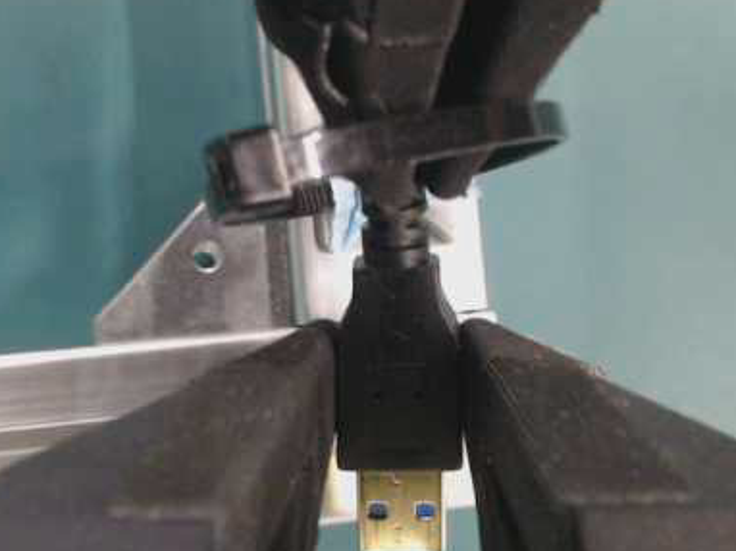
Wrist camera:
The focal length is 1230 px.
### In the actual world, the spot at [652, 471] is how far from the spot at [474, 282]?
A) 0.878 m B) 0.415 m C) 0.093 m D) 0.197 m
C)

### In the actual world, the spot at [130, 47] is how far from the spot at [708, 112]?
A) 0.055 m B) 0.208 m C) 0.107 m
C)

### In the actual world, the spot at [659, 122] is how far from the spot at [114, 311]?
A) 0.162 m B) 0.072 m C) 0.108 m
C)

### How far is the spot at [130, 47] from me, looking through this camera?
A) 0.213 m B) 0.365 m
A)

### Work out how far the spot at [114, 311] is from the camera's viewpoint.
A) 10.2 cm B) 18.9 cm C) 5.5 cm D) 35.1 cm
B)

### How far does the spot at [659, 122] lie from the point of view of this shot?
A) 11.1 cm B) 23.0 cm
B)

